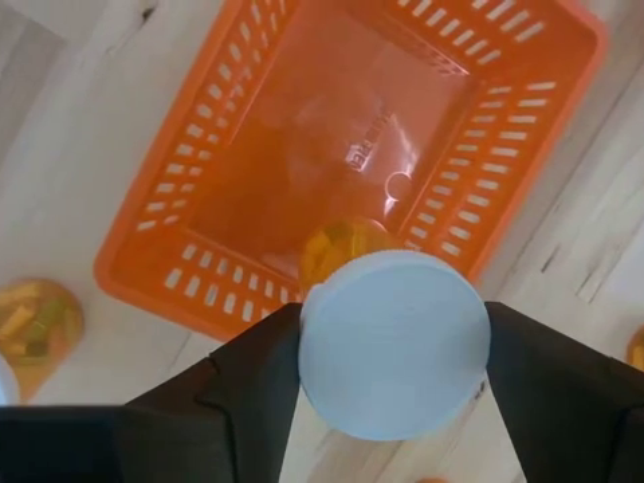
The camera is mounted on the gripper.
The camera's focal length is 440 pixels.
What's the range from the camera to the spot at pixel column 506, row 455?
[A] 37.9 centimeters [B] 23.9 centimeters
B
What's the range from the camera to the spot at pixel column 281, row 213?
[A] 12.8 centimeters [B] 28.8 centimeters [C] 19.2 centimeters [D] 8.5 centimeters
C
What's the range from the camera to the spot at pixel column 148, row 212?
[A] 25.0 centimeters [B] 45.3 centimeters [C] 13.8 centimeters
C
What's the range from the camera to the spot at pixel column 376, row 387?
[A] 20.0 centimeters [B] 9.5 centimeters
B
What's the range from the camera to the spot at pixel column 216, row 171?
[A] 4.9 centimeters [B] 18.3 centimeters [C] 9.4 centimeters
B
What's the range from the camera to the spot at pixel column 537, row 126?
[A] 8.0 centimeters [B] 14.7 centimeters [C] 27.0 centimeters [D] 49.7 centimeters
B
